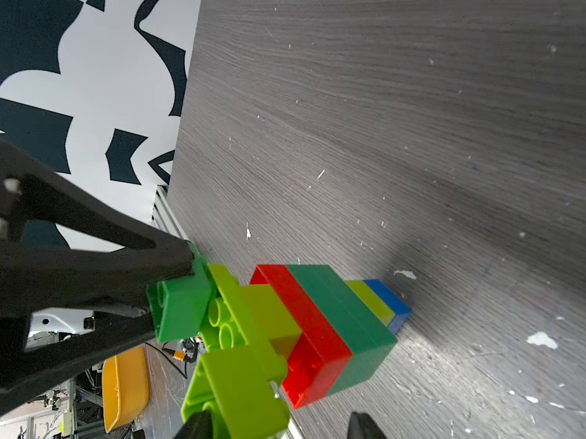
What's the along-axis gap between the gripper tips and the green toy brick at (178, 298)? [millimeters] Roughly 40 millimeters.
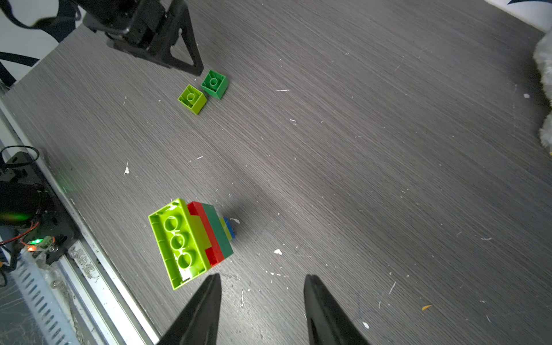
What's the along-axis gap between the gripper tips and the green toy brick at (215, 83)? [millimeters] Roughly 282 millimeters.
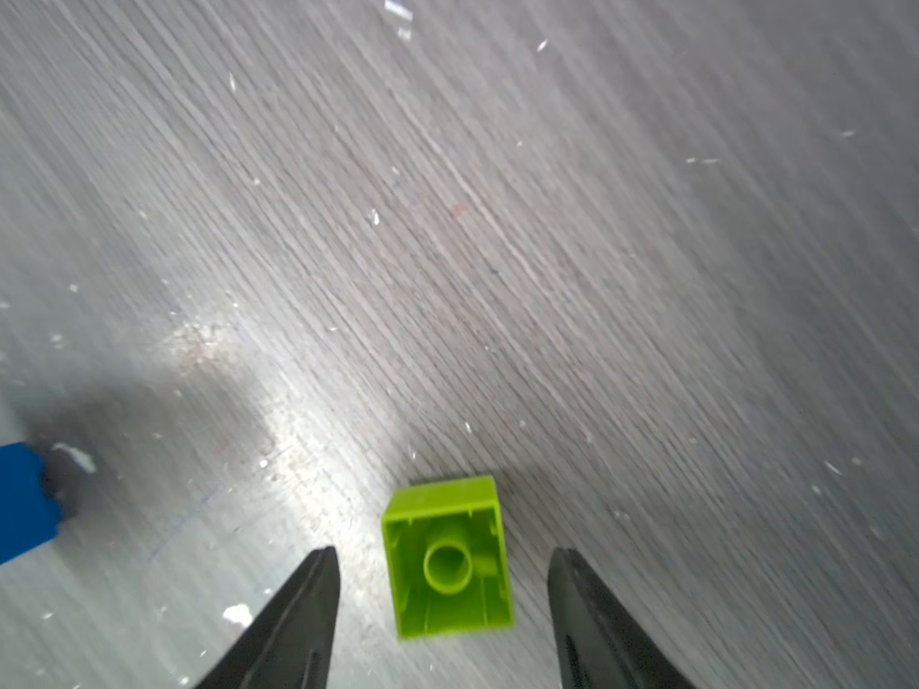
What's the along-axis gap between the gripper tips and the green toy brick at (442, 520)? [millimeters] Roughly 16 millimeters.
